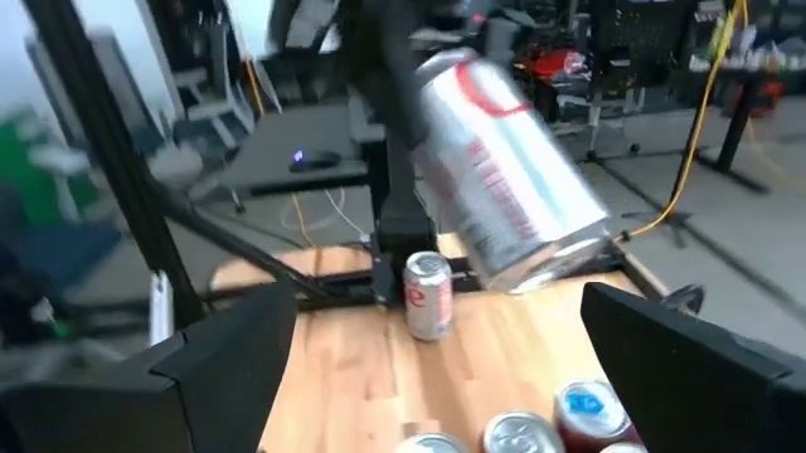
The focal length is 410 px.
**distance camera the silver Diet Coke can at 426,272
Use cm.**
55.0 centimeters

**What would a ruler say the silver Diet Coke can at 426,272 is, lengthwise (cm)?**
13.1 centimeters

**Find the real distance, not the image one, between the silver Diet Coke can at 426,272 and the silver-topped can at 519,432. Use cm.**
27.4 centimeters

**Hey, how wide's the silver Diet Coke can at 426,272 (cm)?**
6.3 centimeters

